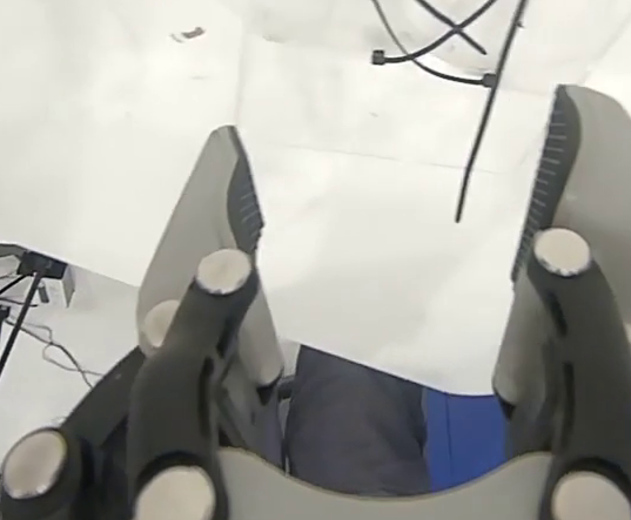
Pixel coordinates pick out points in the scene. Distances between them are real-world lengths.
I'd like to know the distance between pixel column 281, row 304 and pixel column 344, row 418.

54.1 cm

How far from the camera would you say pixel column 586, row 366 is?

7.2 cm

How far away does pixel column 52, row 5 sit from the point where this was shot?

17.3 cm

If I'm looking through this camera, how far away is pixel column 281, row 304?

39.6 cm

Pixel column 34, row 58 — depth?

19.5 cm

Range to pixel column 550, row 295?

7.9 cm

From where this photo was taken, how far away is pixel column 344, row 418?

89.4 cm

